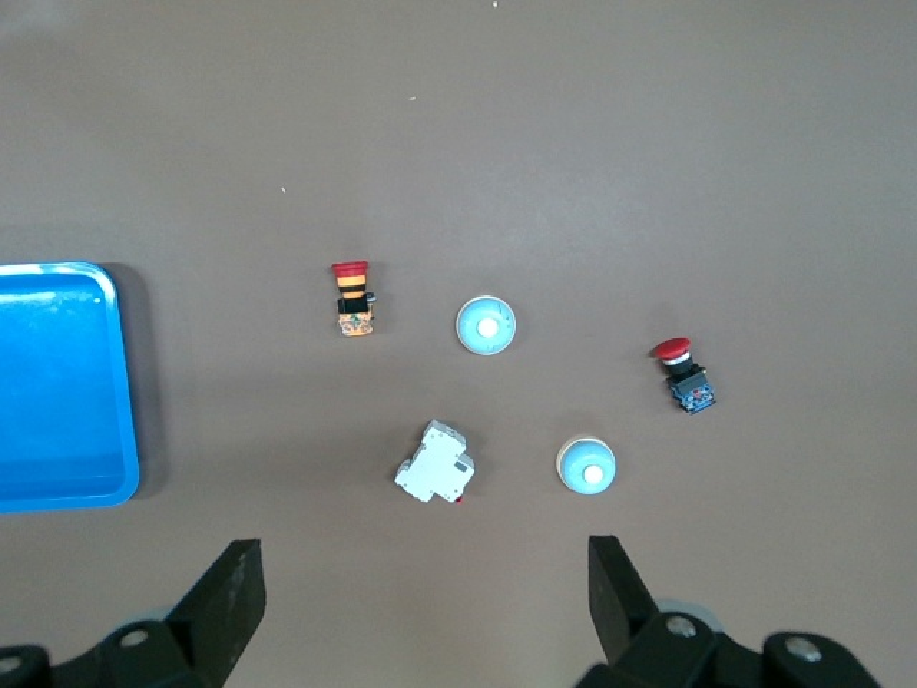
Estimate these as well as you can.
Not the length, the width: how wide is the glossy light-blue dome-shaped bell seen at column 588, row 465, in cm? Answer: about 6.1 cm
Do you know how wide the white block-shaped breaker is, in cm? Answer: about 6.2 cm
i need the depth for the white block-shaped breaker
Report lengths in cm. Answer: about 59.3 cm
